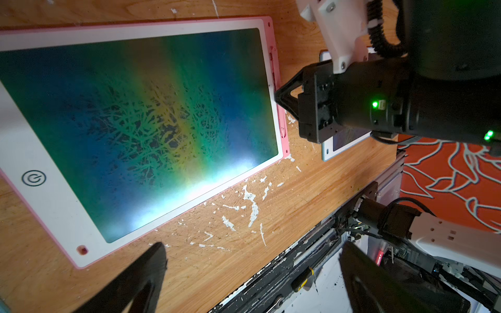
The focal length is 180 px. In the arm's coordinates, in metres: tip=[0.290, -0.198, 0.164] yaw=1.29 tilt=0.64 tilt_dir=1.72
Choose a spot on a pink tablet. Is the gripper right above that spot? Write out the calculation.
Pink tablet: at (141, 116)
Spot straight below the gripper: (185, 175)
Offset right in the image ≈ -0.037 m
Offset up in the image ≈ 0.065 m
Image right, in the arm's axes = (cos(yaw), sin(yaw)) = (cos(1.29), sin(1.29)) = (0.277, 0.961)
Image up, in the arm's axes = (-sin(yaw), cos(yaw)) = (-0.961, 0.277)
Move = offset right · image right + offset up · image up = -0.037 · (0.277, 0.961) + 0.065 · (-0.961, 0.277) = (-0.073, -0.018) m
Goal = tip + move = (0.290, -0.198) + (-0.073, -0.018) = (0.217, -0.216) m
Length of the move = √((-0.073)² + (-0.018)²) = 0.075 m
Lined up (within 0.02 m)? 0.075 ≥ 0.02, so no
